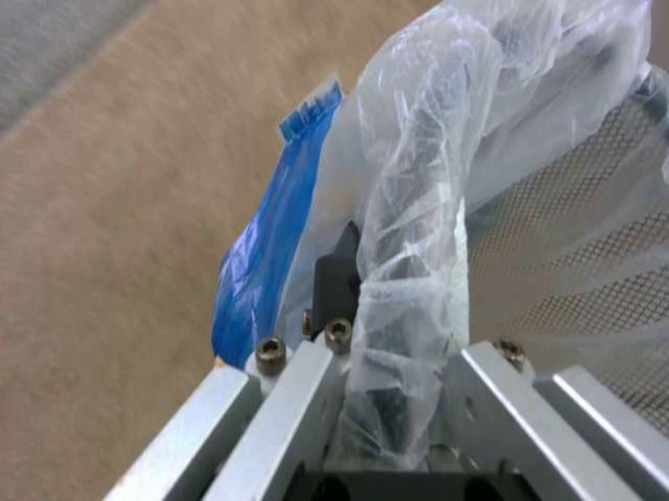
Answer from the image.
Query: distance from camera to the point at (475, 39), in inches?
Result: Maybe 4.1 in.
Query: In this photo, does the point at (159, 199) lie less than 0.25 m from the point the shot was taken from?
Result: No.
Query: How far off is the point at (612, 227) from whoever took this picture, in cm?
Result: Approximately 18.2 cm.
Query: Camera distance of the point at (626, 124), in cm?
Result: About 15.6 cm.
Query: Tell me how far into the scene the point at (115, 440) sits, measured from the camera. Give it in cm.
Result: 35.6 cm, roughly.
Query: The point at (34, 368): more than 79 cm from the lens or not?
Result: No.
